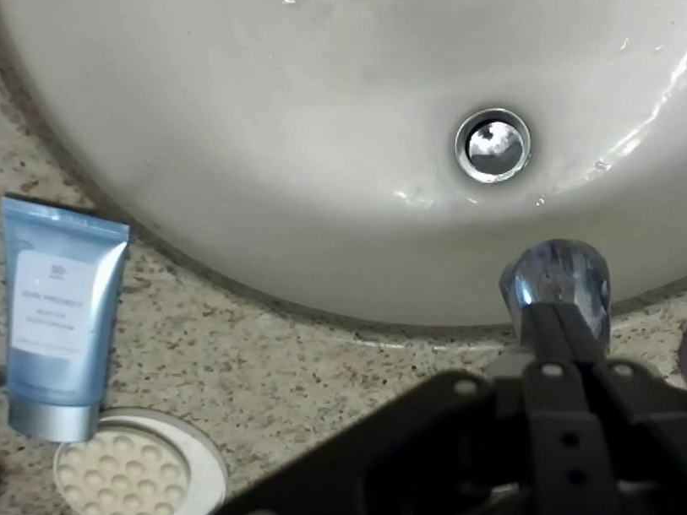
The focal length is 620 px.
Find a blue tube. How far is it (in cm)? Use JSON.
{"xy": [64, 243], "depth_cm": 27.4}
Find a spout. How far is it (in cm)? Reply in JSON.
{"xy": [556, 273], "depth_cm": 23.3}
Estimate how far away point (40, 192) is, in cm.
27.3
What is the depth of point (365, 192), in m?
0.32
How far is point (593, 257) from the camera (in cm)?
23.7
